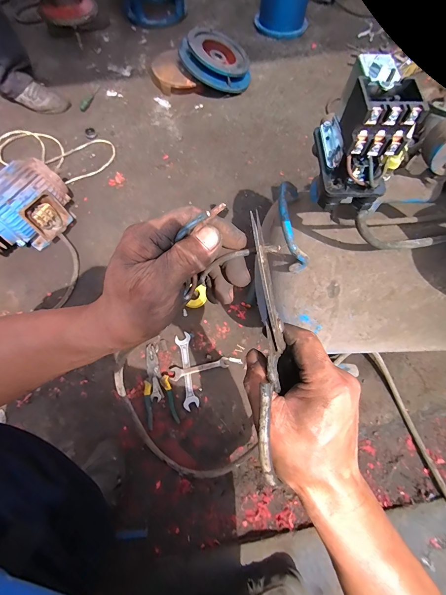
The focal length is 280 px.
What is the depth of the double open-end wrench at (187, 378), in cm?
71.8
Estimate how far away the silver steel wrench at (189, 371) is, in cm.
71.7
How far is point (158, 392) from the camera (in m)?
0.68
